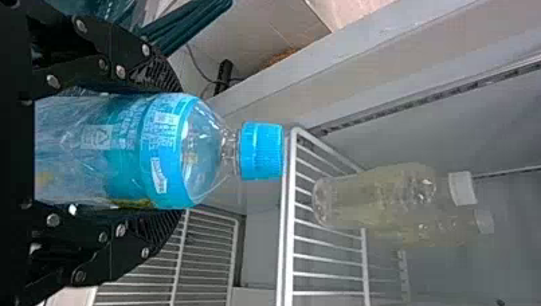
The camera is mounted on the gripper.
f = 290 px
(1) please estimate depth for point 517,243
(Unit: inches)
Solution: 17.0 in from the camera.
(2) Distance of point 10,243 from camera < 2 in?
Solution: No
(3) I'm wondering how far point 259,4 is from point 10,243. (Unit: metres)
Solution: Around 1.090 m.
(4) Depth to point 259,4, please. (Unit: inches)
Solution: I'd estimate 40.2 in.
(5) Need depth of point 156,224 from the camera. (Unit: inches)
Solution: The camera is 6.0 in from point 156,224.
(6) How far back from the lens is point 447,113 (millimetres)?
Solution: That's 303 mm.
